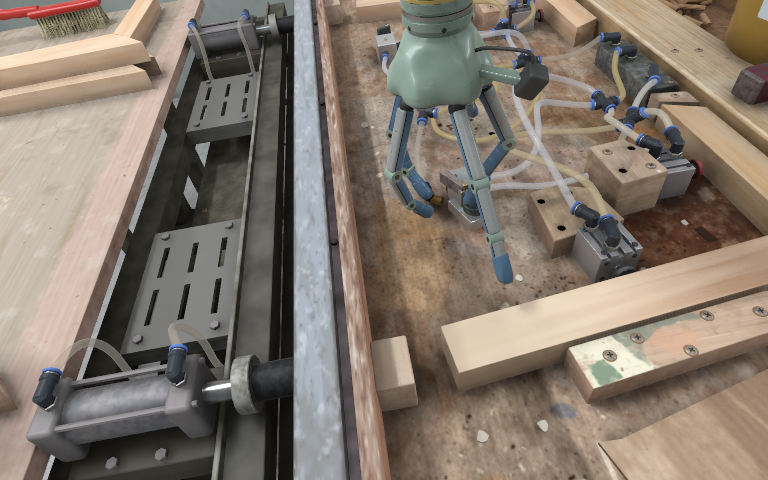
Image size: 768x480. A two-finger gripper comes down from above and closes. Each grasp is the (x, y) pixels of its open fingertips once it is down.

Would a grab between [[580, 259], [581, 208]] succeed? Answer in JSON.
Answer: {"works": true}

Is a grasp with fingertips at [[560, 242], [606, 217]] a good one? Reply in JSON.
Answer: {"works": true}

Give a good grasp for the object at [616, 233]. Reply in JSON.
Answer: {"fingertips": [[562, 219], [635, 260]]}

